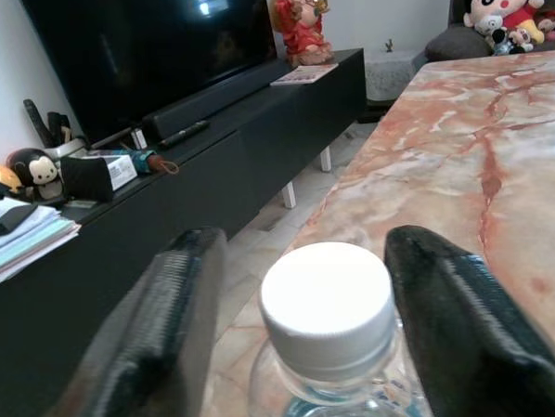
Question: Am I right that the point at x=85, y=215 is closer to the camera than the white cap @ x=327, y=301, or not? Return a boolean.
Answer: False

Question: How far away from the viewer does the point at x=364, y=256 sit? Roughly is fine.
Answer: 9cm.

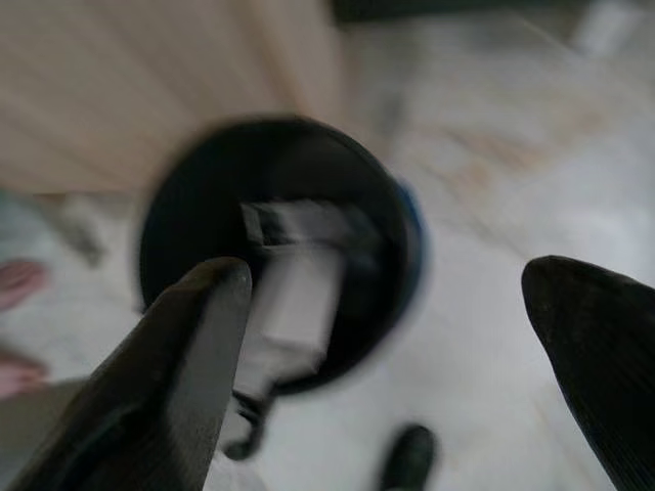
Question: Am I right that the point at x=542, y=316 is closer to the camera than the point at x=512, y=442, or not? Return a boolean.
Answer: True

Question: How far away from the viewer does the point at x=616, y=456 sit? Roughly is fine.
Answer: 7cm.

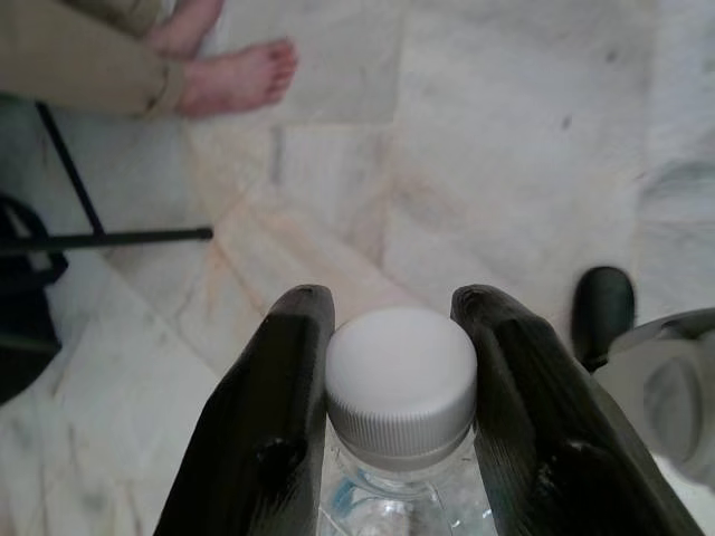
Question: Am I right that the point at x=689, y=443 is closer to the camera than the bottle @ x=400, y=386, or not? Return a boolean.
Answer: False

Question: How far away from the viewer does the point at x=507, y=133 sit? Roughly is fine.
Answer: 62cm.

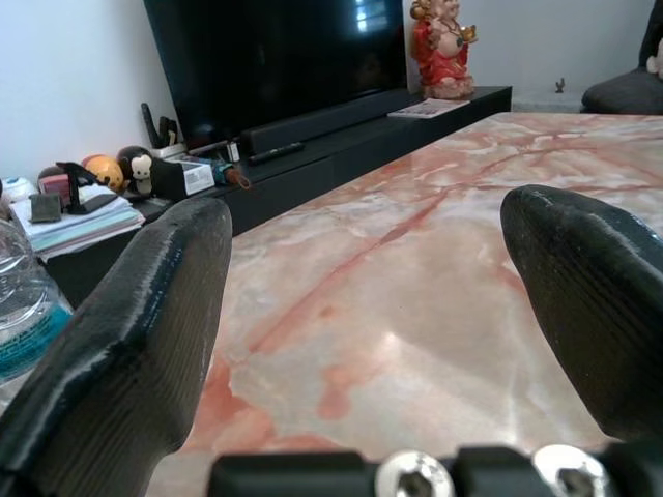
Question: Am I right that the point at x=481, y=139 is closer to the camera than the blue label @ x=31, y=342, or not? Return a boolean.
Answer: False

Question: How far away from the viewer does the point at x=456, y=433 sit? Roughly is fine.
Answer: 20cm.

